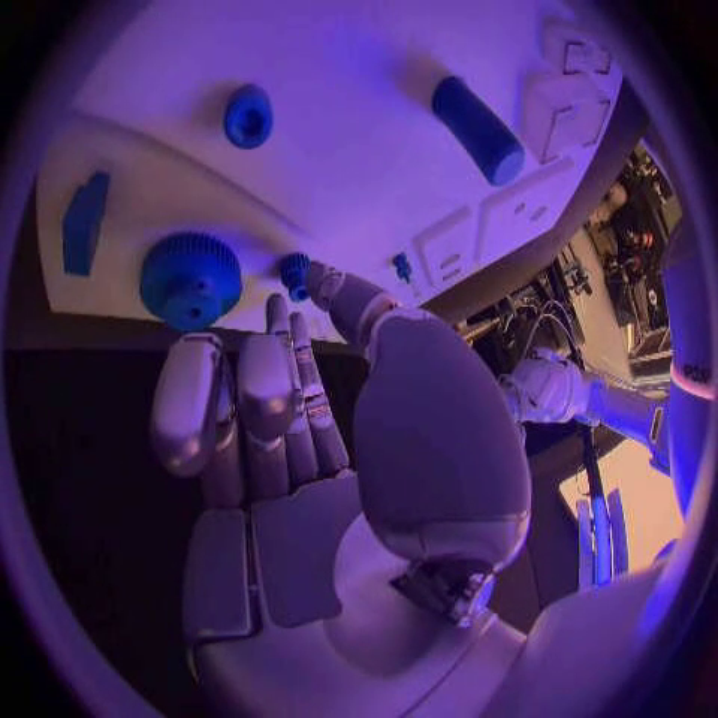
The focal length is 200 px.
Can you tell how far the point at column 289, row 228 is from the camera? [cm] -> 10.4 cm
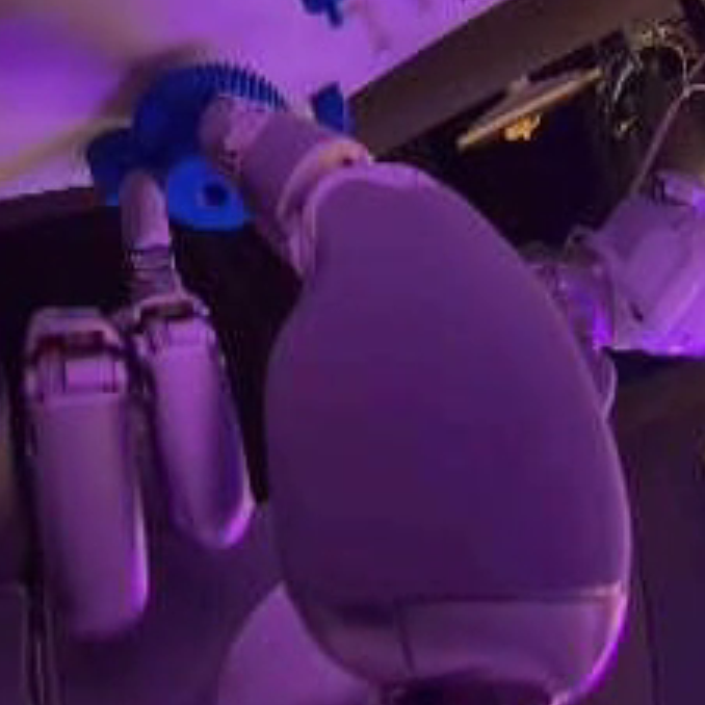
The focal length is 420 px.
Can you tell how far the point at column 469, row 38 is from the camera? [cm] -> 25.1 cm
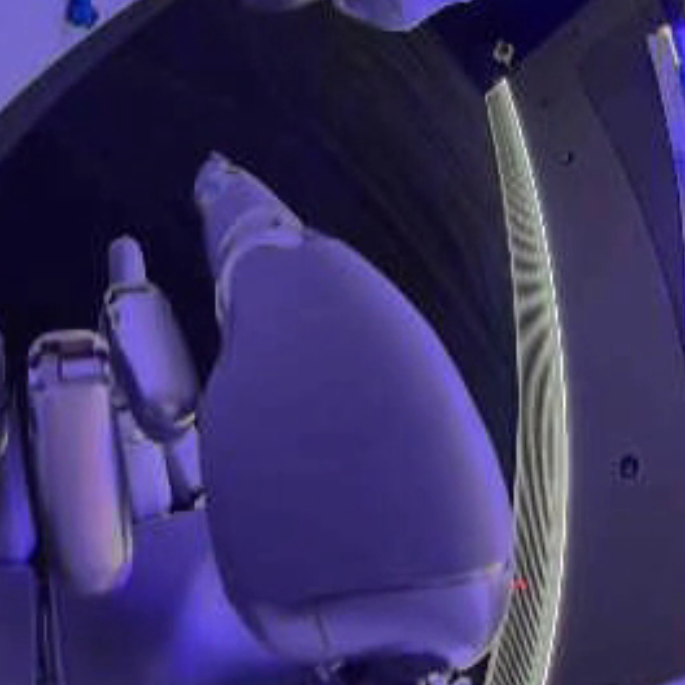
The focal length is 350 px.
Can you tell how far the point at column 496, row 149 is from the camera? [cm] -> 216.8 cm
